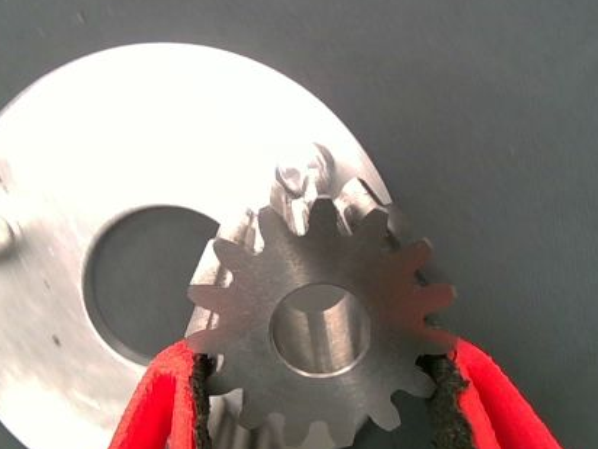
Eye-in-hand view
Input: Distance of the surface at <444, 381> relative to the pin at <301, 179>?
[a] 0.064 m
[b] 0.038 m
Output: a
Input: Distance of the surface at <214, 83> relative to the surface at <482, 159>?
[a] 0.080 m
[b] 0.053 m
Output: a
Input: Distance of the surface at <6, 425> relative to the surface at <460, 230>?
[a] 0.034 m
[b] 0.154 m
[c] 0.073 m
Output: b
Input: Distance of the surface at <399, 231> relative to the surface at <170, 301>?
[a] 0.070 m
[b] 0.104 m
Output: b
Input: Can you tell how much farther the camera is from the pin at <301, 179> than from the surface at <399, 231>?
[a] 0.027 m
[b] 0.008 m
[c] 0.014 m
[d] 0.050 m
Output: d
